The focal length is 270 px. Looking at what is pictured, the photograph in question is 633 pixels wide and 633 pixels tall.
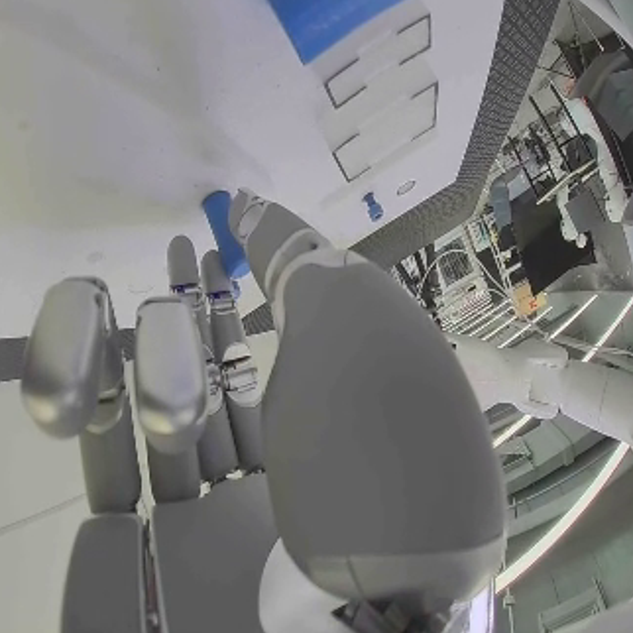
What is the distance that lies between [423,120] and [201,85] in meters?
0.127

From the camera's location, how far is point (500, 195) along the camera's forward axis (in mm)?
1535

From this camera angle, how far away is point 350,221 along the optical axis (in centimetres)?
27.7

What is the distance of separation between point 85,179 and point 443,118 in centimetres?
23.8

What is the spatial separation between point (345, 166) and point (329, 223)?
103 mm

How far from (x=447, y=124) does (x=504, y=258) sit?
11.164 ft

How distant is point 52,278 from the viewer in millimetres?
116

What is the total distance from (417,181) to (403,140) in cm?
11.8

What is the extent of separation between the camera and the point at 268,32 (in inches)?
3.02

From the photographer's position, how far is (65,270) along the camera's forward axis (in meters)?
0.118

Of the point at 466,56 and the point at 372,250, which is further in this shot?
the point at 372,250

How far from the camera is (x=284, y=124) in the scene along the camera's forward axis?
0.405 ft

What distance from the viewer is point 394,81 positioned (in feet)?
0.360

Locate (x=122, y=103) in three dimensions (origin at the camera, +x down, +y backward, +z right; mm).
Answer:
(-66, -70, -71)

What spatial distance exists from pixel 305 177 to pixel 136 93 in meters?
0.120

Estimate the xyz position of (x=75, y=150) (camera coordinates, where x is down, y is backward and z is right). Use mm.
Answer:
(-55, -70, -96)

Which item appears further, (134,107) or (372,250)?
(372,250)

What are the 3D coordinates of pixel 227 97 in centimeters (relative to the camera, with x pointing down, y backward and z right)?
(-7.6, -9.4, -3.7)

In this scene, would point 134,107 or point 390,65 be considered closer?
point 134,107

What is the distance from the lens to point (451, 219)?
0.527 metres

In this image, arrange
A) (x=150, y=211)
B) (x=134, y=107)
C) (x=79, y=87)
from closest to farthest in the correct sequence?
(x=79, y=87) → (x=134, y=107) → (x=150, y=211)

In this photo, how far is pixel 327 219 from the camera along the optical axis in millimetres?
244

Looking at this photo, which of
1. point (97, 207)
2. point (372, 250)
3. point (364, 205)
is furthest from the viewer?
point (372, 250)
